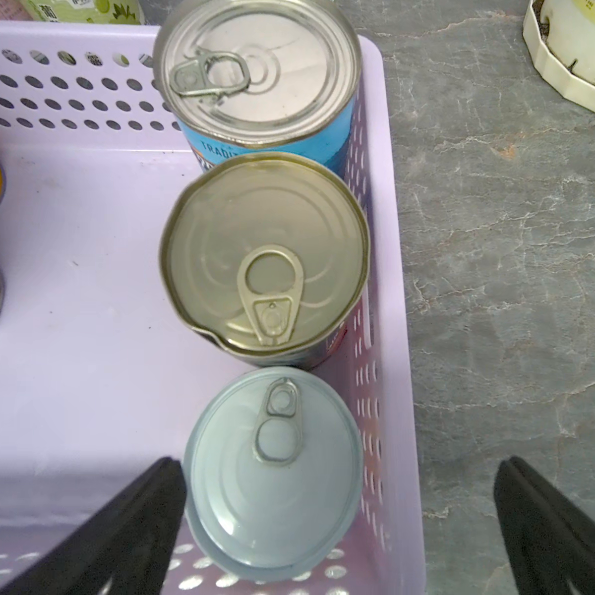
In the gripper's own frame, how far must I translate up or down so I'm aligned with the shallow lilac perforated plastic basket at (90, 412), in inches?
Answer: down by 2.4 inches
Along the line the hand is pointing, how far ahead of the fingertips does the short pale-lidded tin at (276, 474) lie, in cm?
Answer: 2.8 centimeters
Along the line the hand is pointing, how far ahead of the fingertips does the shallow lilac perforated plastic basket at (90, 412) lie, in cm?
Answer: 8.1 centimeters
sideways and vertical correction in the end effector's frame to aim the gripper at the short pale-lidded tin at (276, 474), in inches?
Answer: left by 1.0 inches / down by 1.4 inches
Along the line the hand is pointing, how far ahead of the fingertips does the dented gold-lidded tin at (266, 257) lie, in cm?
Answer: 4.9 centimeters
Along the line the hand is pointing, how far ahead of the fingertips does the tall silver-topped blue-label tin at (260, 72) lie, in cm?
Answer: 10.0 centimeters
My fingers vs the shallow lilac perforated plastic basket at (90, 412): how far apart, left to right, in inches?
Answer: left by 5.7 inches
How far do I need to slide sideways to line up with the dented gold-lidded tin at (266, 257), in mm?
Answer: left by 26 millimeters
